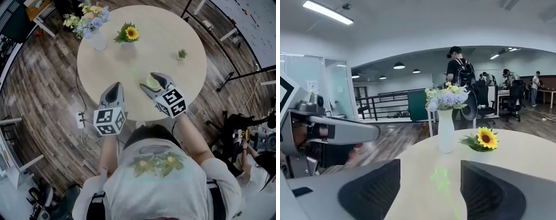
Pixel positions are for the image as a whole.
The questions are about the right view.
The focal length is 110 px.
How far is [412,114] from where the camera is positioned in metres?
3.078

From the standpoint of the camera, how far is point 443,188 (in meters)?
0.333

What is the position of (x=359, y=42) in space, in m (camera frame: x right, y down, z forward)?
(-1.934, -2.151, 2.968)

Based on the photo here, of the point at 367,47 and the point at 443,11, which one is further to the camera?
the point at 367,47

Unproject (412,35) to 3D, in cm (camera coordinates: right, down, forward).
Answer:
(-17.5, -202.9, 259.6)

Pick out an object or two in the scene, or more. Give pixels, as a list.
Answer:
- thin green star stick (454, 211)

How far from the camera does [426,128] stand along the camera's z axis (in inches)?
107.14

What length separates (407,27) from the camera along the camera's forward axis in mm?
2553

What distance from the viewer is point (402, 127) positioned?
314.8 centimetres

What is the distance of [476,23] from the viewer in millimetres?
2160

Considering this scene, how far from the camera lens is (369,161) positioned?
174.0 cm

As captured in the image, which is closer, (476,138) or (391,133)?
(476,138)

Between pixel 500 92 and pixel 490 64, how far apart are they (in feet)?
7.270

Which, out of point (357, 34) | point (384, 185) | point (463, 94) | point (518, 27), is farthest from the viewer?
point (357, 34)

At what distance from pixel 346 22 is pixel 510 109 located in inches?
179.44

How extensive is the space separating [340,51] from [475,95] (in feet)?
13.239

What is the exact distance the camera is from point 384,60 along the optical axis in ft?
10.213

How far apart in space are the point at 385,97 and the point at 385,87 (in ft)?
2.899
